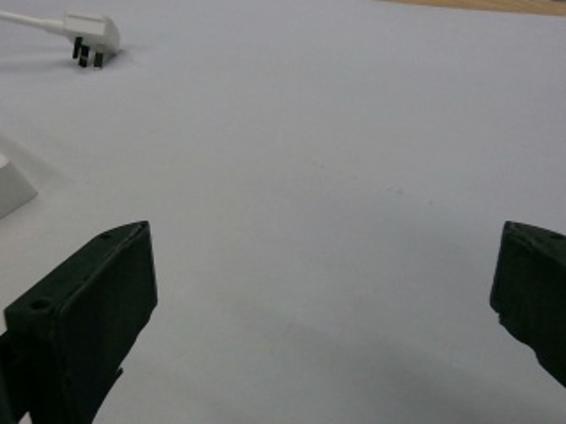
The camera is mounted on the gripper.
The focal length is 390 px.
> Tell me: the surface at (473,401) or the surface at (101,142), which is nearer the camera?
The surface at (473,401).
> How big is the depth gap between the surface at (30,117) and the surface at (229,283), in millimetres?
Around 109 millimetres.
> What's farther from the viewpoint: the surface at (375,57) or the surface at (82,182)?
The surface at (375,57).
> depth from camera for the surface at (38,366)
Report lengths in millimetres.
Around 59 millimetres.
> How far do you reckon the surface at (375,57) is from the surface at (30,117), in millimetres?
Around 244 millimetres.
